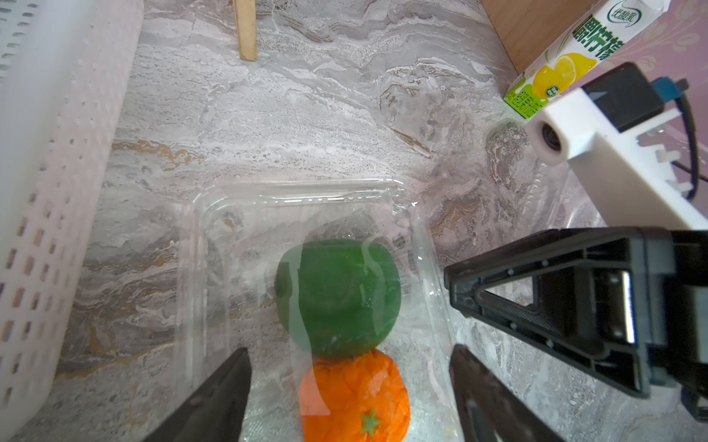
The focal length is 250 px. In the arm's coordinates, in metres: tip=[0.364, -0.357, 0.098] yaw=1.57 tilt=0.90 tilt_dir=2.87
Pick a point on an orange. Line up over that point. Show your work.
Orange: pixel (354, 397)
Going straight down, the gripper lands at: (311, 343)
Offset right in the picture ≈ 0.019 m
Offset up in the picture ≈ -0.024 m
Picture right, in the arm's axes = (cos(yaw), sin(yaw)) = (cos(1.57), sin(1.57)) = (0.001, 1.000)
Picture up, in the arm's axes = (-sin(yaw), cos(yaw)) = (-1.000, 0.001)
Move = offset right × picture right + offset up × picture up = 0.019 × (0.001, 1.000) + (-0.024) × (-1.000, 0.001) = (0.024, 0.019) m
Target = tip + move = (0.364, -0.357) + (0.024, 0.019) = (0.388, -0.338) m
Distance to move = √(0.024² + 0.019²) = 0.031 m
Lined up before the move (within 0.02 m)? 0.031 ≥ 0.02, so no
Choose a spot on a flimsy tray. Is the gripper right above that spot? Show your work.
Flimsy tray: pixel (306, 191)
Going straight down, the gripper lands at: (311, 343)
Offset right in the picture ≈ -0.010 m
Offset up in the picture ≈ 0.107 m
Picture right, in the arm's axes = (cos(yaw), sin(yaw)) = (cos(1.57), sin(1.57)) = (0.001, 1.000)
Picture up, in the arm's axes = (-sin(yaw), cos(yaw)) = (-1.000, 0.001)
Move = offset right × picture right + offset up × picture up = -0.010 × (0.001, 1.000) + 0.107 × (-1.000, 0.001) = (-0.107, -0.010) m
Target = tip + move = (0.364, -0.357) + (-0.107, -0.010) = (0.257, -0.367) m
Distance to move = √((-0.107)² + (-0.010)²) = 0.107 m
Lined up (within 0.02 m)? 0.107 ≥ 0.02, so no
